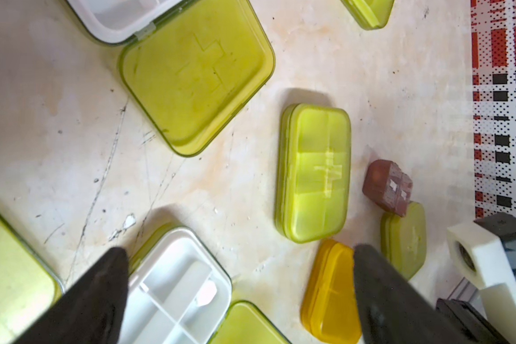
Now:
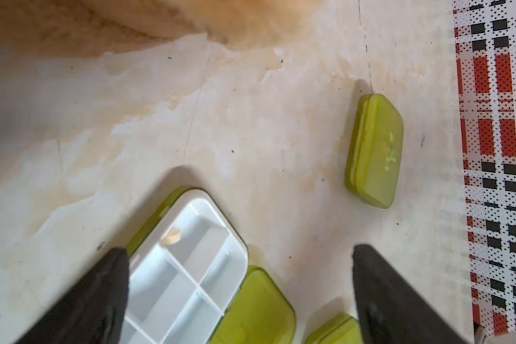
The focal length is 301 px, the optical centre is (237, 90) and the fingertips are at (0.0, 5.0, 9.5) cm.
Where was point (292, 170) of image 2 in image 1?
out of view
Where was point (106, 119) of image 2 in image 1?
out of view
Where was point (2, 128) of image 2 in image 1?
out of view
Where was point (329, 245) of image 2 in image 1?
[317, 38]
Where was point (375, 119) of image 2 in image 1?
out of view
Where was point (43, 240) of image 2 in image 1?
out of view
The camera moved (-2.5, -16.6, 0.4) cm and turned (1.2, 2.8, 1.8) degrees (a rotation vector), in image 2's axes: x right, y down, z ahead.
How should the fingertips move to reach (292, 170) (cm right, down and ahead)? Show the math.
Same point in image 1: out of view, so can't triangulate
Depth by eye ≈ 23.6 cm
Right of the camera ≈ 4.3 cm
Down from the camera ≈ 5.9 cm
From the fingertips = (right, down, depth) - fingertips = (4.3, 5.9, 23.6) - (0.0, 5.0, 9.5) = (4.3, 0.9, 14.1) cm
Would closing now pinch that exact spot? no
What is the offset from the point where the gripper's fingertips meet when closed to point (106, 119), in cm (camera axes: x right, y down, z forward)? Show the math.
Same point in image 1: out of view, so can't triangulate
Depth by eye ≈ 14.6 cm
Right of the camera = (x - centre x) × depth / focal length = (106 - 237) × 14.6 / 301 = -6.4 cm
Down from the camera = (y - centre y) × depth / focal length = (119 - 90) × 14.6 / 301 = 1.4 cm
From the fingertips = (right, down, depth) - fingertips = (-6.4, 1.4, 14.6) - (0.0, 5.0, 9.5) = (-6.4, -3.6, 5.1) cm
Would closing now pinch that exact spot? no
